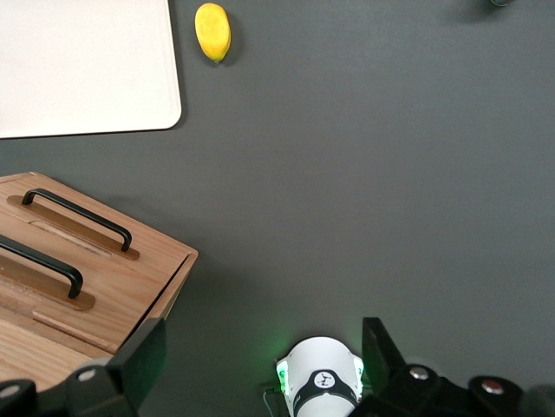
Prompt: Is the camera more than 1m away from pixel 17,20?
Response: No.

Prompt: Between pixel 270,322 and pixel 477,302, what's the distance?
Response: About 0.444m.

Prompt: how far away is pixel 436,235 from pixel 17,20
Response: About 0.845m.

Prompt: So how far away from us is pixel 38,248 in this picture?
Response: About 0.438m.

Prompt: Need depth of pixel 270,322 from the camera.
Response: About 0.714m.

